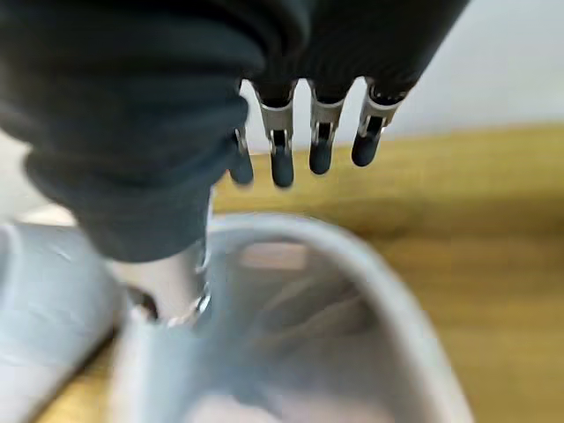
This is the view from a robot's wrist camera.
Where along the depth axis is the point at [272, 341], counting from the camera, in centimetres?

13.7

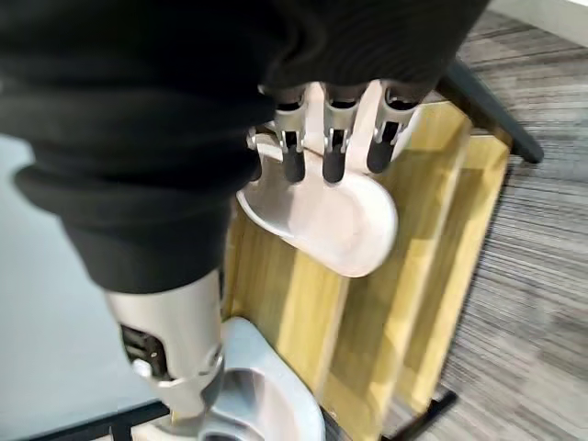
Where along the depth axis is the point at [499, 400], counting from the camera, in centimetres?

53.5

